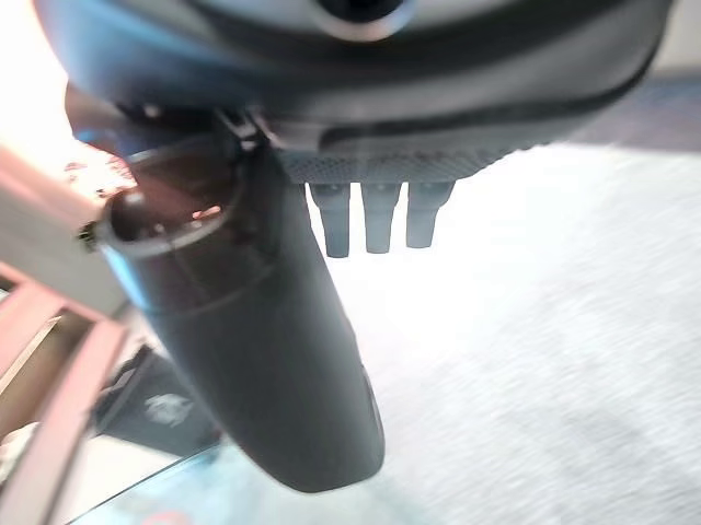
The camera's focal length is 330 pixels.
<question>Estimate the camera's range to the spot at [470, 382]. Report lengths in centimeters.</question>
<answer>That's 54.7 cm.</answer>
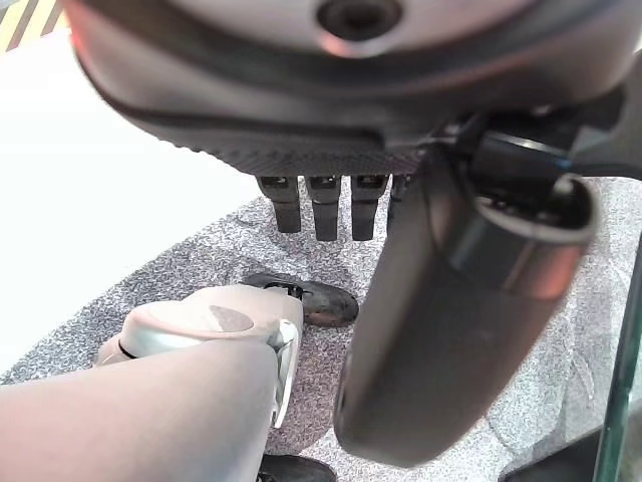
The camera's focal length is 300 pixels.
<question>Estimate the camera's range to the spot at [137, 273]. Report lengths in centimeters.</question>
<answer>That's 46.1 cm.</answer>
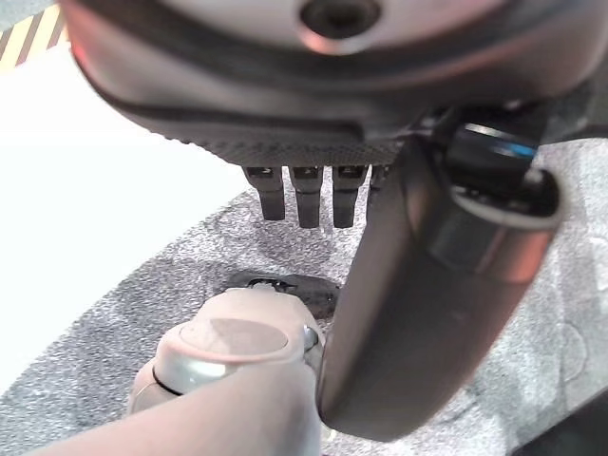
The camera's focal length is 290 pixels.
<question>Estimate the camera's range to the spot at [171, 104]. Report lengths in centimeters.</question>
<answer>That's 6.0 cm.</answer>
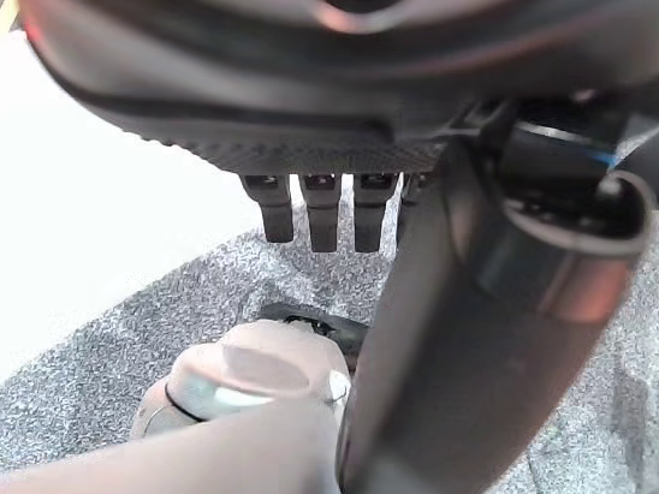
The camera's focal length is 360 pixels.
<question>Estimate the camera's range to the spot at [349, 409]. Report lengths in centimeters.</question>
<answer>That's 8.6 cm.</answer>
